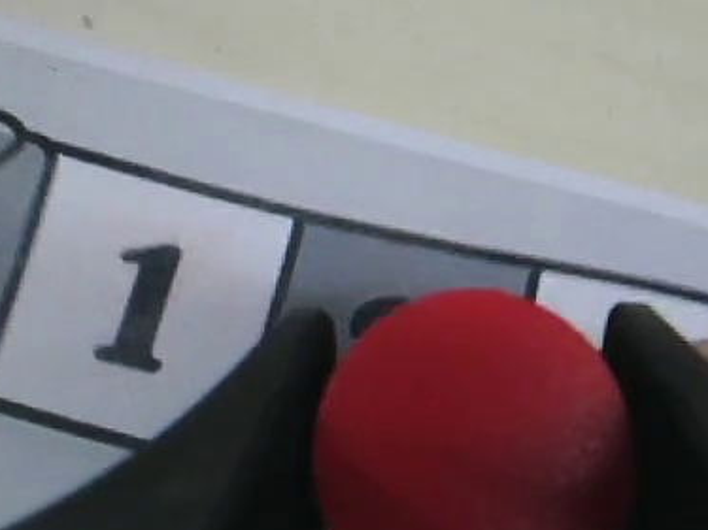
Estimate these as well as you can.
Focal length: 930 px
Range to the spot at (x=155, y=321) in millimeters?
177

Tell me: the spot at (x=389, y=495) or the spot at (x=584, y=115), which is nearer the camera?
spot at (x=389, y=495)

Hey, which is nearer the camera, the spot at (x=148, y=332) or the spot at (x=312, y=529)?
spot at (x=312, y=529)

distance from camera to the paper board near (x=140, y=298) in millimeters?
178

Let me know the depth of the spot at (x=520, y=25). [millimeters]
179

Measure how far the spot at (x=312, y=529) and the paper board near (x=140, y=298) are from each other. [millimeters]
80

Is the spot at (x=357, y=227) in excess of 70 millimeters from the lens? (Y/N)
Y

